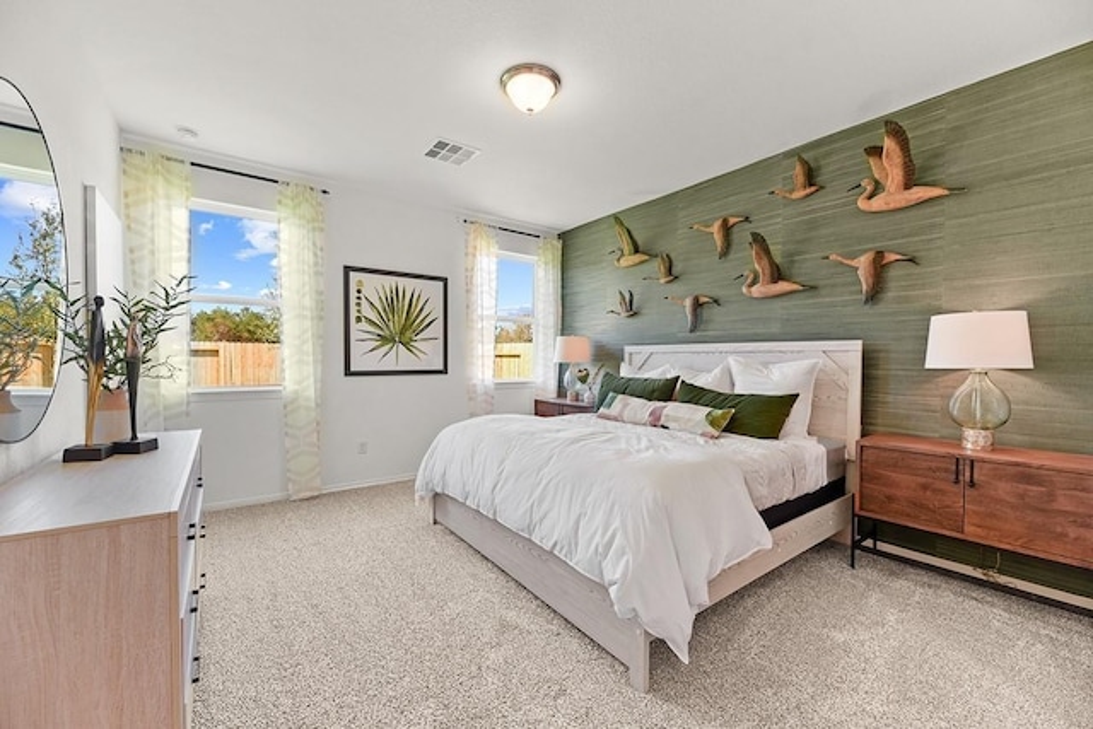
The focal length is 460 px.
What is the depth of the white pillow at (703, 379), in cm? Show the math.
Endpoints: (680, 380), (729, 368)
True size ~ 37.4 cm
Size in the image = sqrt((729 - 680)**2 + (380 - 368)**2) = 50 px
Distance = focal length * true size / size in the image = 460 * 37.4 / 50 = 344.1 cm
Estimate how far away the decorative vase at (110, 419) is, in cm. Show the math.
Endpoints: (112, 390), (112, 442)
True size ~ 19.8 cm
Size in the image = 442 - 390 = 52 px
Distance = focal length * true size / size in the image = 460 * 19.8 / 52 = 175.2 cm
